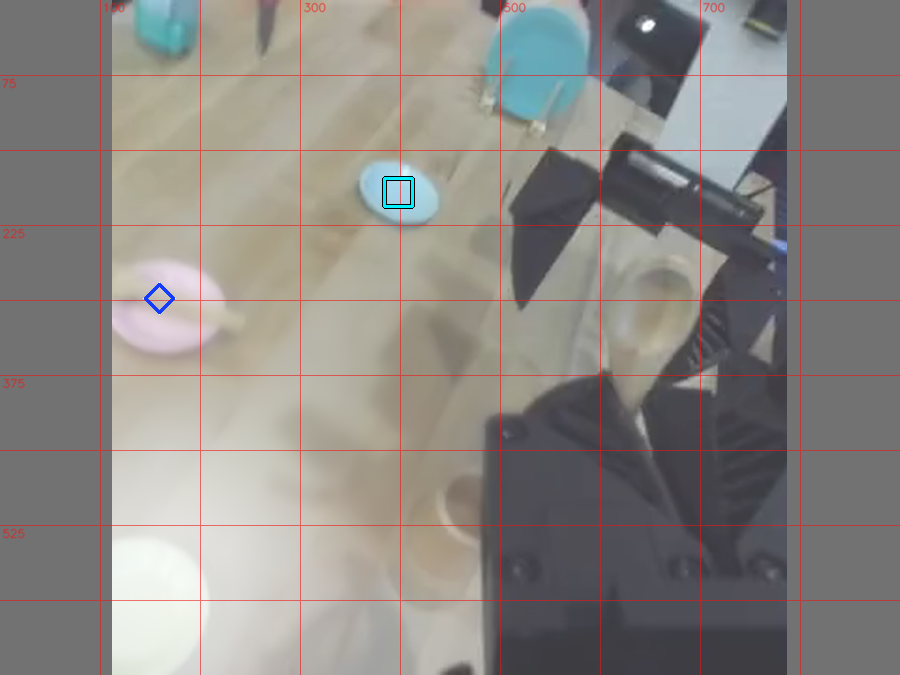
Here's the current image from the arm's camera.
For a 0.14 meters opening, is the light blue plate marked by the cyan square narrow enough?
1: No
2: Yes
2
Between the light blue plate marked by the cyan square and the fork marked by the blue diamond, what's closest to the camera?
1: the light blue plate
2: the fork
2
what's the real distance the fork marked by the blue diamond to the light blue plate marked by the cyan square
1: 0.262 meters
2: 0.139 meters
1
